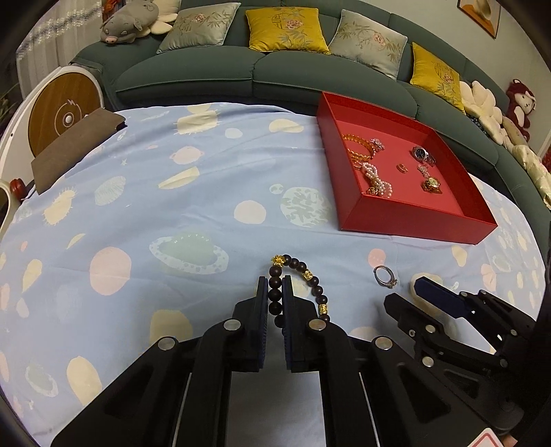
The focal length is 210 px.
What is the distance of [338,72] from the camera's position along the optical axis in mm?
660

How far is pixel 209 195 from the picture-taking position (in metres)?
0.198

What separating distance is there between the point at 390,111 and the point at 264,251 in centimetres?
33.2

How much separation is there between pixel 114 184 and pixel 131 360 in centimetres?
19.5

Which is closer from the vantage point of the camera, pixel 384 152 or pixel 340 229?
pixel 340 229

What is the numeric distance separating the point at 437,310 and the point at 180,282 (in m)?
0.235

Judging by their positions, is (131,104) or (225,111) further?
(131,104)

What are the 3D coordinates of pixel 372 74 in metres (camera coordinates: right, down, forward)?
(0.438, -0.714, 0.706)

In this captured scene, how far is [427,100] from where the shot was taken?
687mm

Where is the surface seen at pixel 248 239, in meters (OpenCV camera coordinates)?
(-0.024, 0.007, 0.178)

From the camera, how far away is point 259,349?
68 millimetres

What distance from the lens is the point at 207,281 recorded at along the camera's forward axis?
152 millimetres

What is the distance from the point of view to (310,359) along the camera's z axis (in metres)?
0.065

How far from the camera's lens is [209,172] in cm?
21.3

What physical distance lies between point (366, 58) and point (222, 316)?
1.286 meters

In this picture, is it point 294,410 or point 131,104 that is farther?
point 131,104

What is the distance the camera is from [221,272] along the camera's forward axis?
0.520 ft
